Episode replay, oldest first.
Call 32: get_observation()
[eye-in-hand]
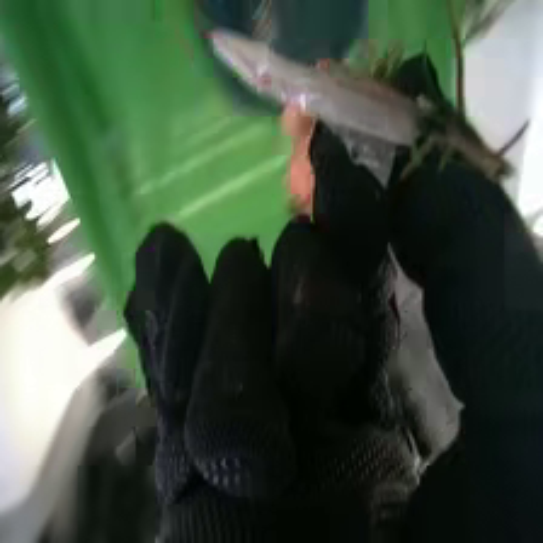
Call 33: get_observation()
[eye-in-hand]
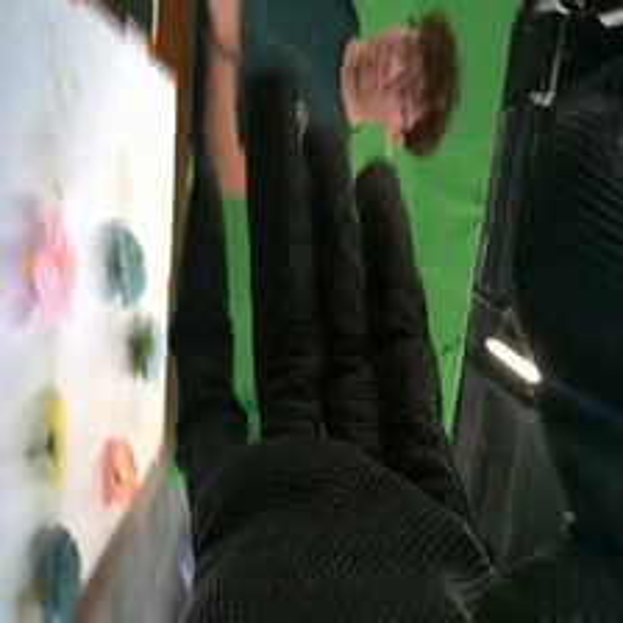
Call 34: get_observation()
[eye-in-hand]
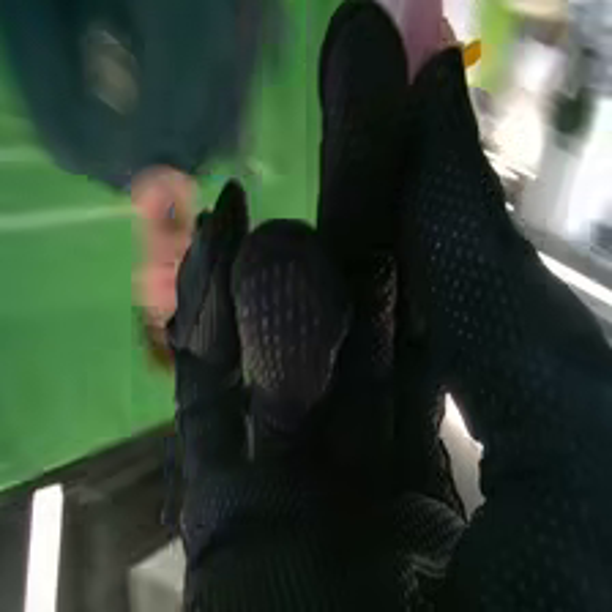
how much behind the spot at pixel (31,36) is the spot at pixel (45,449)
2.1 feet.
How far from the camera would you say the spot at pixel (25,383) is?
3.6 feet.
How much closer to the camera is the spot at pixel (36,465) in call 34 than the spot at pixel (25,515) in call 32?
3.0 feet.
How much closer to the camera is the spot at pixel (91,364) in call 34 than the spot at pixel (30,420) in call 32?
3.2 feet.
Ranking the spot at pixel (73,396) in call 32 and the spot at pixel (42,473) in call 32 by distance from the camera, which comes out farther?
The spot at pixel (73,396) in call 32.
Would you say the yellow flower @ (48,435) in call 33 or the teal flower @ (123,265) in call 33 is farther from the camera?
The teal flower.
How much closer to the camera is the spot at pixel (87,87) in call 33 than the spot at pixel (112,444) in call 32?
8.0 feet.
